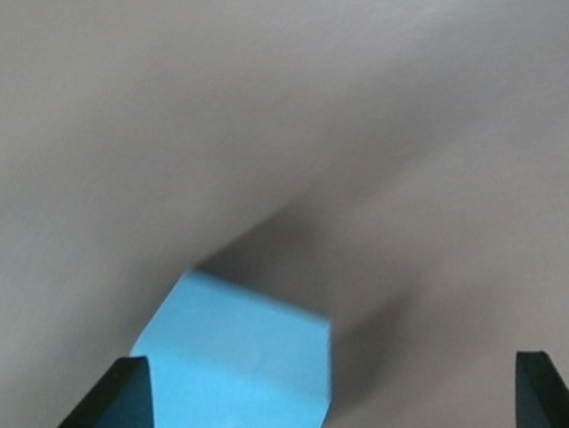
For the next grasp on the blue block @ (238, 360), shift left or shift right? left
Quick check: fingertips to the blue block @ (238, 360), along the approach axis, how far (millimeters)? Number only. 28
